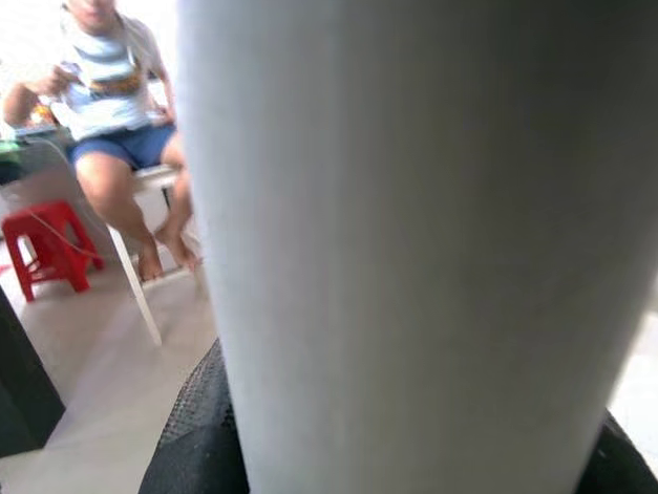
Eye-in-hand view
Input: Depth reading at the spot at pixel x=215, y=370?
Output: around 69 mm
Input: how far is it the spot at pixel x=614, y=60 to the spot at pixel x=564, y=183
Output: around 12 mm
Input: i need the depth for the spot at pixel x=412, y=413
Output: around 55 mm
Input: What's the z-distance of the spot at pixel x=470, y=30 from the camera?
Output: around 38 mm
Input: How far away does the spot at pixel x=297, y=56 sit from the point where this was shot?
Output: around 42 mm
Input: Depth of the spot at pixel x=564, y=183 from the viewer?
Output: around 43 mm
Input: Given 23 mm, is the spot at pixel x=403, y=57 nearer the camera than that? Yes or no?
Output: no
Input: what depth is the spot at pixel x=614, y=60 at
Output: around 39 mm
